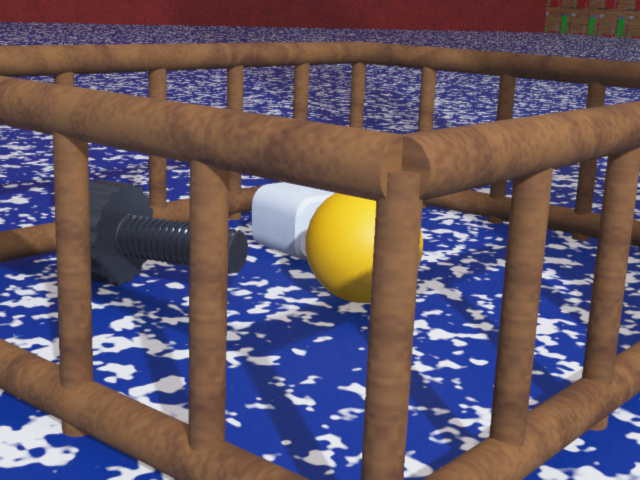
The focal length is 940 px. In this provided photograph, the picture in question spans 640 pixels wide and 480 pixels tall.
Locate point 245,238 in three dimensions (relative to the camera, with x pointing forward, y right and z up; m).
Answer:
(0.335, -0.027, 0.001)

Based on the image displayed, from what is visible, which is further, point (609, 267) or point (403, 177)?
point (609, 267)

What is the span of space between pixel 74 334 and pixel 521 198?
110mm

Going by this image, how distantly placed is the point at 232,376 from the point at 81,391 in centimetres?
5.6

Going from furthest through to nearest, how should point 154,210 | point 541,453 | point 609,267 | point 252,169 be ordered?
point 154,210, point 609,267, point 541,453, point 252,169

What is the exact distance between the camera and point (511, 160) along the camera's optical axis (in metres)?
0.175

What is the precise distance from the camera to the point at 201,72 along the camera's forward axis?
133.2cm

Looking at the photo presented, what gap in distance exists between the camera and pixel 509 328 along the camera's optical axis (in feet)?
0.659

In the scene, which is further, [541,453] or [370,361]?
[541,453]

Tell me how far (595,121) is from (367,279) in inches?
5.20

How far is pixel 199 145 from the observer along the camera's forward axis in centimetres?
18.0

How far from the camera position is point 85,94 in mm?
206

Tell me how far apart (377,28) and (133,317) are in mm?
3621

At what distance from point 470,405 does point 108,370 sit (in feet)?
0.342

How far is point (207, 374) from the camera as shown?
195 millimetres

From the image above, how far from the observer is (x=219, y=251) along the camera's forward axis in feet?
0.621

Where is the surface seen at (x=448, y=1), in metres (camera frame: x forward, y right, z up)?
(4.009, 0.551, 1.022)

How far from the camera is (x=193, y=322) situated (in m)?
0.193

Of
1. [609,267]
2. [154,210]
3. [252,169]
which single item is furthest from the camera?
[154,210]

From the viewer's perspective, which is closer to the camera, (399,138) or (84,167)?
(399,138)

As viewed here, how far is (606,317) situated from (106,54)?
9.27 inches

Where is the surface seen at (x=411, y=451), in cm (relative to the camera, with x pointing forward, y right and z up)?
(23.1, 2.3, -5.2)

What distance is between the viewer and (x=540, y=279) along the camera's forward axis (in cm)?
19.9
